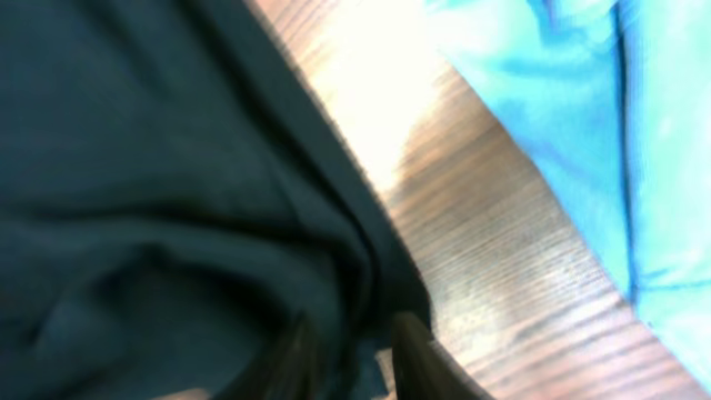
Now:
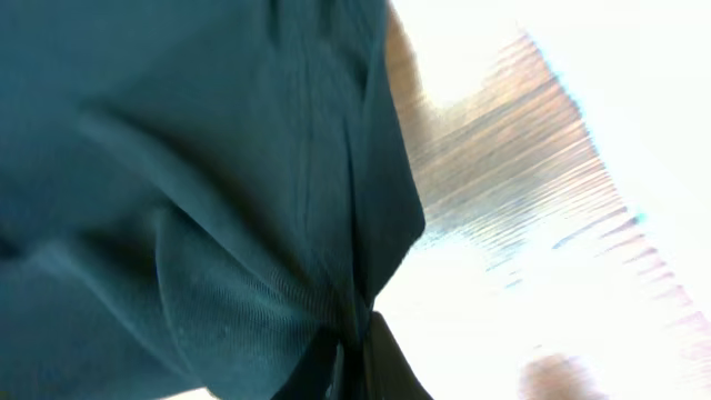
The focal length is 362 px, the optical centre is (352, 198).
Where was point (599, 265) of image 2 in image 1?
[589, 357]
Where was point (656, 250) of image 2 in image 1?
[665, 342]
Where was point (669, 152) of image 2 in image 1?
[671, 221]
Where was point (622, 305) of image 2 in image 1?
out of view
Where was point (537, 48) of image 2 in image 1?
[471, 87]
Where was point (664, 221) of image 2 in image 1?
[673, 310]
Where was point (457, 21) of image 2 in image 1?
[360, 60]
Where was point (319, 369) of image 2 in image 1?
on the gripper
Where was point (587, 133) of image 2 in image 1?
[554, 196]
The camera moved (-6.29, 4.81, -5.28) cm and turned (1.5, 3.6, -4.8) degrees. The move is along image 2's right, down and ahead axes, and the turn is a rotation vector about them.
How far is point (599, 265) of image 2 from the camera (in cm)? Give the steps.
Same point in image 1: (589, 357)
Lens distortion: small
Corrected for the turn = (589, 357) rotated by (-1.5, -3.6, 4.8) degrees = (547, 380)
Parallax in y = 380 − 265 = 115 px
Pixels from centre = 380 − 198 = 182 px
Depth = (focal length × move down − pixels from centre × move ahead) / parallax = (362 × 4.81 − 182 × (-5.28)) / 115 = (1741.22 − (-960.96)) / 115 = 2702.18 / 115 = 23.5 cm
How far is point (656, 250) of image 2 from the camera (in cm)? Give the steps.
Same point in image 1: (665, 342)
Lens distortion: small
Corrected for the turn = (665, 342) rotated by (-1.5, -3.6, 4.8) degrees = (618, 370)
Parallax in y = 370 − 250 = 120 px
Pixels from centre = 370 − 198 = 172 px
Depth = (focal length × move down − pixels from centre × move ahead) / parallax = (362 × 4.81 − 172 × (-5.28)) / 120 = (1741.22 − (-908.16)) / 120 = 2649.38 / 120 = 22.1 cm
